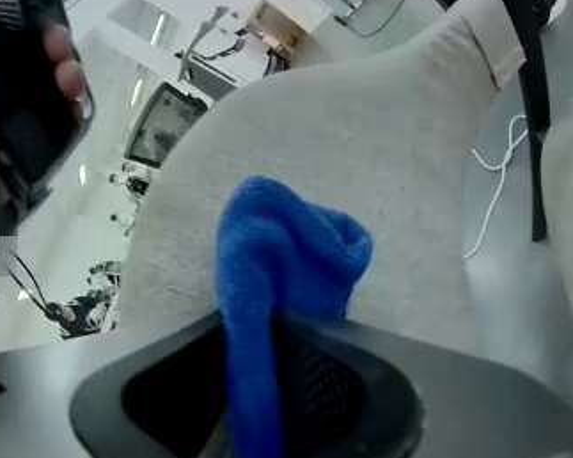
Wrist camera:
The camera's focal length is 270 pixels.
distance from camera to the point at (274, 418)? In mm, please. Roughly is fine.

100

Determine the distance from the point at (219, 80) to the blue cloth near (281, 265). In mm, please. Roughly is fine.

3080

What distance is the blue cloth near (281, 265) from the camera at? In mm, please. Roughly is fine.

107

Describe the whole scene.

A blue cloth is held between the dark jaws of a gripper, in front of a large pale grey surface. Fingers holding a dark object show at the upper left, and a white cord lies on the right. The room behind appears tilted, with several people, a dark screen-like panel and bright ceiling lights.

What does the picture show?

A dark gripper holds a blue cloth in front of a pale grey surface, with a room and people in the background.

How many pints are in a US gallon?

There are eight pints in a US gallon.

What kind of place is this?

It looks like a large, bright indoor room, such as a lab or workshop.

